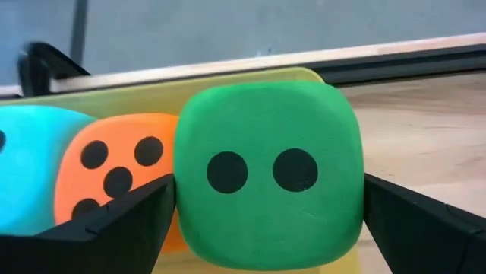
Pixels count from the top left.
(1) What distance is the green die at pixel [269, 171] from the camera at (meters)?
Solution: 0.095 metres
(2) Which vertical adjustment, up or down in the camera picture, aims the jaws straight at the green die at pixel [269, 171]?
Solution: up
